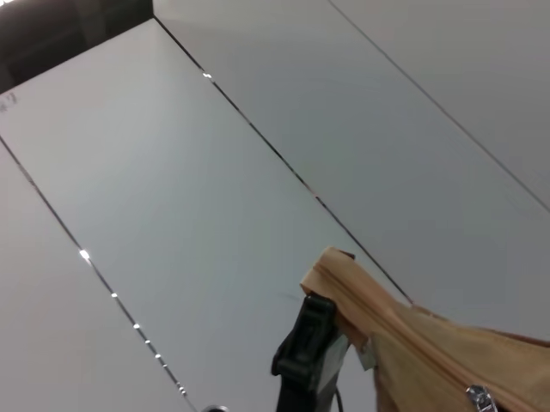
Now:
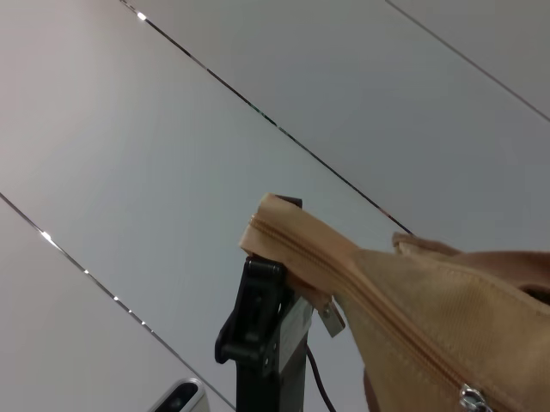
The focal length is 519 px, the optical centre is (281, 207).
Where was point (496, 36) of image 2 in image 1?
[531, 152]
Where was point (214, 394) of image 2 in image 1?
out of view
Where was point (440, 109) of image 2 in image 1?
[473, 207]
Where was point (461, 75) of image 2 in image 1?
[497, 180]
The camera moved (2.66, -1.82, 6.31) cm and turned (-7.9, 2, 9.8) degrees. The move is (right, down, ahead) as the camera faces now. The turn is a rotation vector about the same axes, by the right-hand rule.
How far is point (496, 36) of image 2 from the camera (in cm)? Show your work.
Match in image 1: (531, 152)
Lens distortion: small
Corrected for the turn = (531, 152) rotated by (7.9, -2, -9.8) degrees = (497, 39)
Shift in y = 39 - 36 = 3 px, too small to triangulate
Depth by eye ≈ 49.2 cm
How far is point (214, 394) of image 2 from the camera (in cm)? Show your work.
Match in image 1: out of view, so can't triangulate
Depth by eye ≈ 79.2 cm
